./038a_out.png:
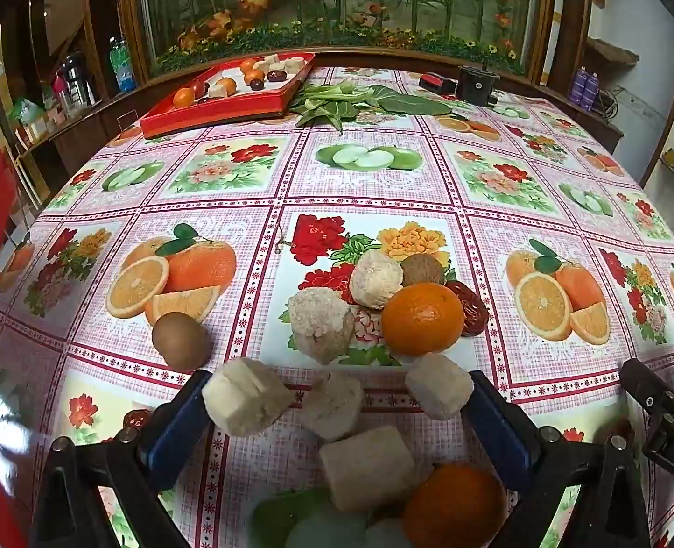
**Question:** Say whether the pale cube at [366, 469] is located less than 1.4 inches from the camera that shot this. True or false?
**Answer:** false

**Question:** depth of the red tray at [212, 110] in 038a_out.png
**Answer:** 10.7 inches

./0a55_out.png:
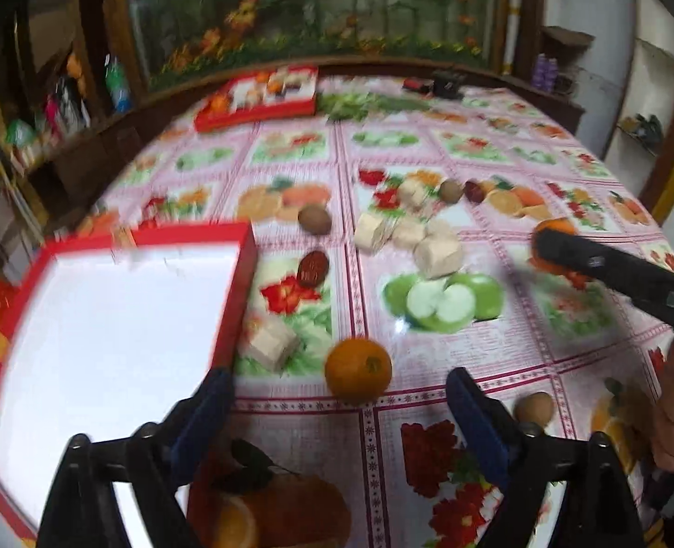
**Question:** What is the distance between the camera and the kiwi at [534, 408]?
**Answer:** 4.3 inches

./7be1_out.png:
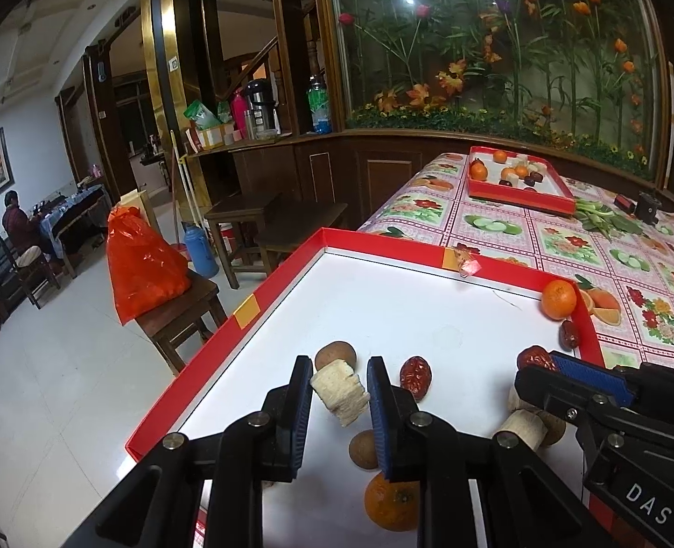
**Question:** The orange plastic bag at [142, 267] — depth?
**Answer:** 26.5 inches

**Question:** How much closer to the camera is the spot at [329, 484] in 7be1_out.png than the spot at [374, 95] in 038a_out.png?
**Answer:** 8.4 inches

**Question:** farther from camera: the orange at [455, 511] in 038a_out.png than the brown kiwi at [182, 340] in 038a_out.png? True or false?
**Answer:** false

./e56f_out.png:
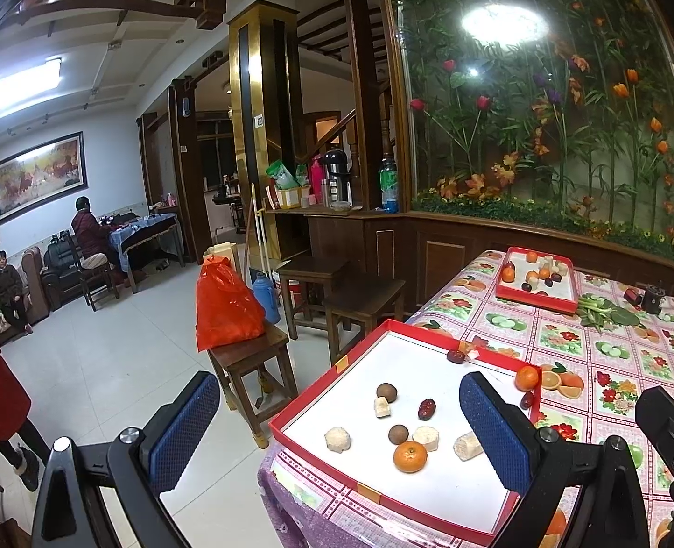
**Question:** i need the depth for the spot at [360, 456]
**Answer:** 10.1 inches

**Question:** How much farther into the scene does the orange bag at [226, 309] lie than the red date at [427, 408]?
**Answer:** 24.9 inches

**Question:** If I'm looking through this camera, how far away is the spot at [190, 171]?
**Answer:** 125.3 inches

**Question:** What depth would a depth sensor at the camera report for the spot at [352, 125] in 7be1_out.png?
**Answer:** 53.7 inches

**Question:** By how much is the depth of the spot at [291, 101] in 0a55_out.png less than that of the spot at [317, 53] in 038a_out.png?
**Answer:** 20.2 inches

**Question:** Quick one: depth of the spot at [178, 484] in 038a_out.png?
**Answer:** 3.1 inches

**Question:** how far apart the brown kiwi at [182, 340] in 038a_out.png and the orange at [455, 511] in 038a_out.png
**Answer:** 4.6 inches

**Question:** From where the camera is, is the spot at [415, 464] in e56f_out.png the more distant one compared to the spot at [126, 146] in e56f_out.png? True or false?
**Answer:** false

